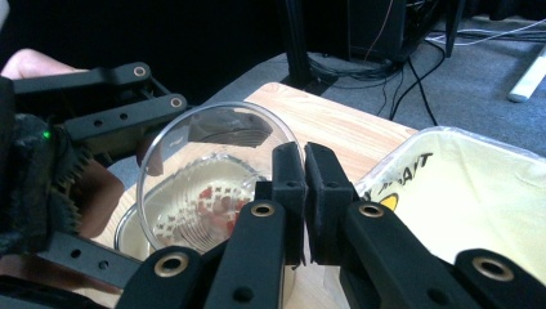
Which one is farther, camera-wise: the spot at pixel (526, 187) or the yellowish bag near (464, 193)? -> the yellowish bag near (464, 193)
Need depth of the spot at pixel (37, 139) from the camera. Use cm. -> approximately 10.1 centimeters
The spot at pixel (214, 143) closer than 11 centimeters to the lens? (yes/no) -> no
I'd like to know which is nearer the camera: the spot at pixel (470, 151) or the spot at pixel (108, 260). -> the spot at pixel (108, 260)
